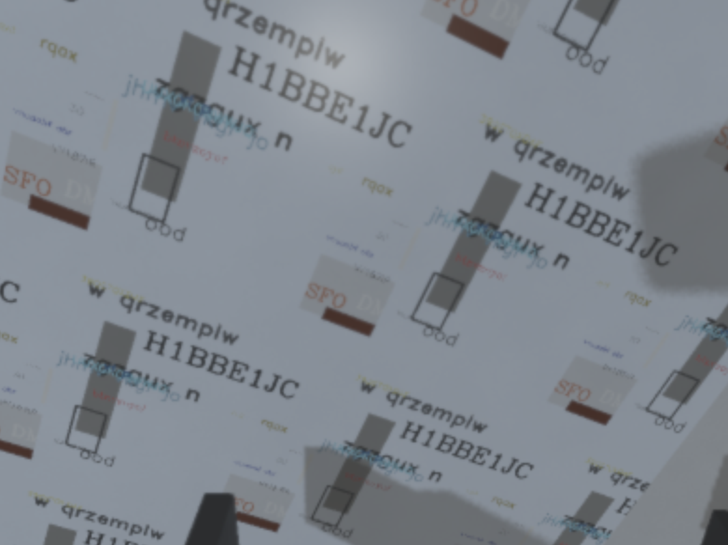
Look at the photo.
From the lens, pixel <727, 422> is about 0.142m away.
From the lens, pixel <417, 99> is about 0.117m away.
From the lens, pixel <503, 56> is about 0.115m away.
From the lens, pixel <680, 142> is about 0.120m away.
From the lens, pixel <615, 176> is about 0.122m away.
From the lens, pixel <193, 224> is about 0.126m away.
